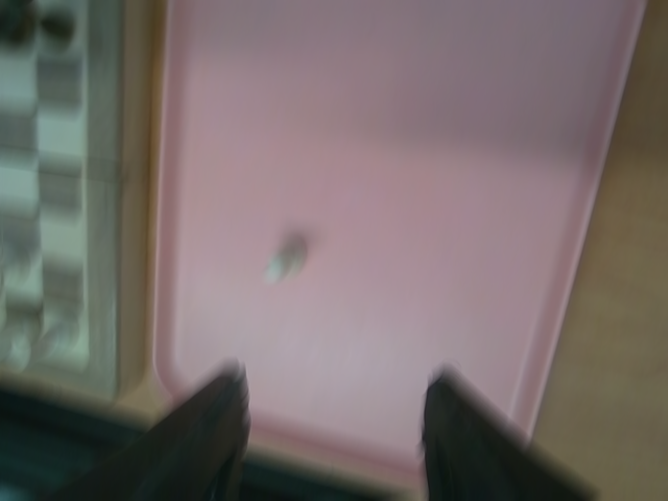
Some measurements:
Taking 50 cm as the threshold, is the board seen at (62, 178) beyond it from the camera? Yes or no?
no

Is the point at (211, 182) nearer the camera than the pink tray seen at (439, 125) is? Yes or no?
no

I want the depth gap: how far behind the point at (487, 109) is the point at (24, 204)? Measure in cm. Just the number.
4.8

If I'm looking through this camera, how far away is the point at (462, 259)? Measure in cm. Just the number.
21.0

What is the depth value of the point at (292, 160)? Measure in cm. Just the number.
22.2

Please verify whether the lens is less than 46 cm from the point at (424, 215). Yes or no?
yes

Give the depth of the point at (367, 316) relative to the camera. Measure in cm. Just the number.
22.7

